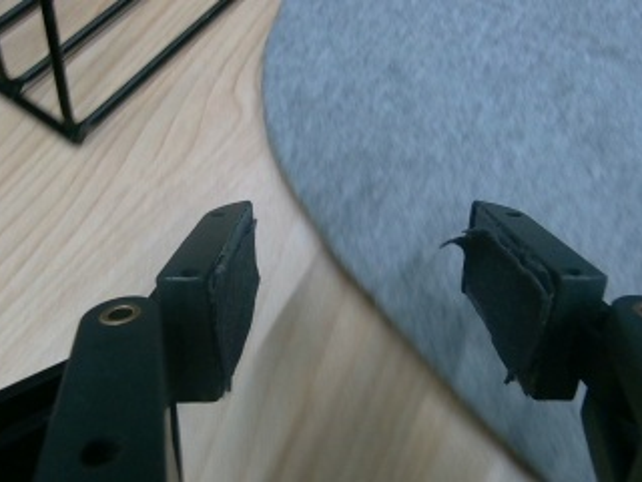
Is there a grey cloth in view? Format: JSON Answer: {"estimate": true}
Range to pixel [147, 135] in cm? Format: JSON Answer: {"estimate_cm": 14.6}
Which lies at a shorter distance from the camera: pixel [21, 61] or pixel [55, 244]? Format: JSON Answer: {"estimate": "pixel [55, 244]"}
